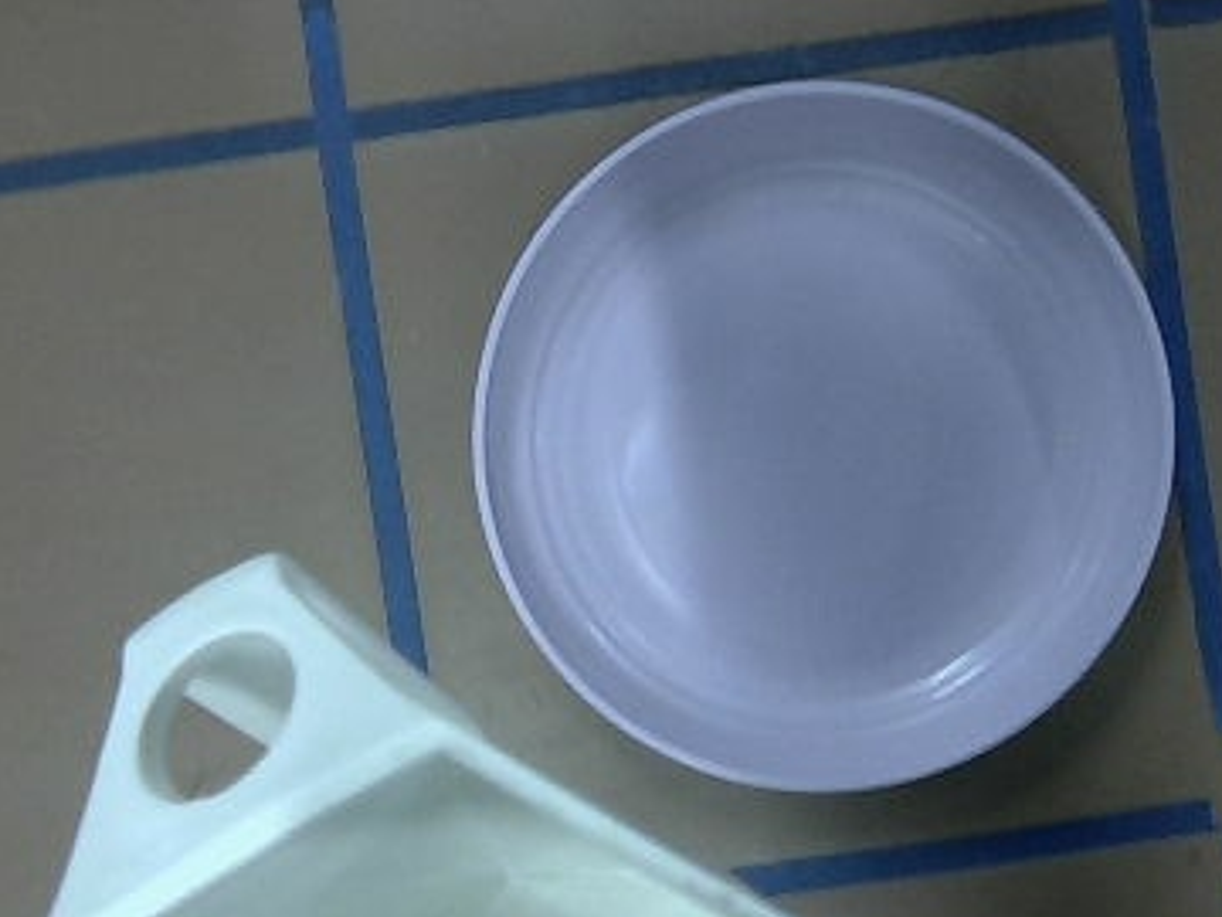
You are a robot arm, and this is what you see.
### Set the gripper width for the plate at pixel <812, 433>: how wide is it?
(A) 0.130 m
(B) 0.201 m
(C) 0.084 m
(B)

### Quick one: depth of the plate at pixel <812, 433>?
(A) 0.264 m
(B) 0.468 m
(B)

